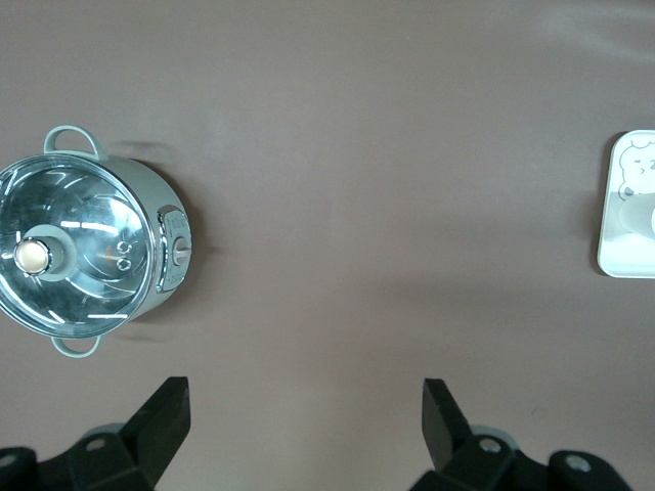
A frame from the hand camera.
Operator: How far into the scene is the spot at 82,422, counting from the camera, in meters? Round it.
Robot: The depth is 0.69 meters.
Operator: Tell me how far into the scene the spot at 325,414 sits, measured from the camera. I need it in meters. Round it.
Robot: The spot at 325,414 sits about 0.67 meters away.
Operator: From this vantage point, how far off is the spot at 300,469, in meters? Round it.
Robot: Approximately 0.69 meters.
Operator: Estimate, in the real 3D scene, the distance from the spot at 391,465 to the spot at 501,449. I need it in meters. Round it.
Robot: My estimate is 0.66 meters.
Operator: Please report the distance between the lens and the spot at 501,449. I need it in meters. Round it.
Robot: Roughly 0.10 meters.
